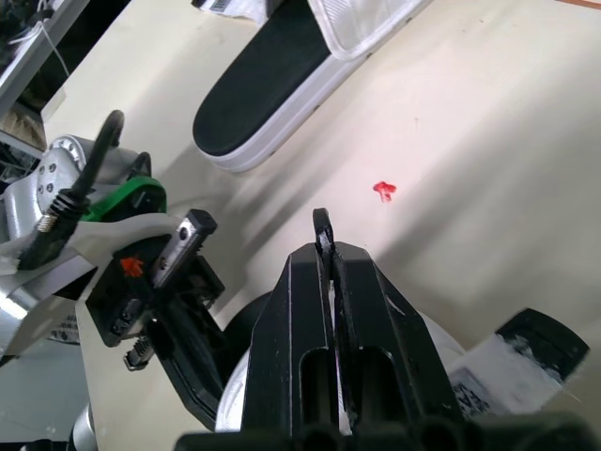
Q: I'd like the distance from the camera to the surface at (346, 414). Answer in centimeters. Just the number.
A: 7.0
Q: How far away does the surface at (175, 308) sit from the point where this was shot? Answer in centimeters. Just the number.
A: 18.0
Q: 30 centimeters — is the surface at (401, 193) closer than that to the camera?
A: yes
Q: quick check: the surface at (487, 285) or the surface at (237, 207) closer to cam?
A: surface at (487, 285)
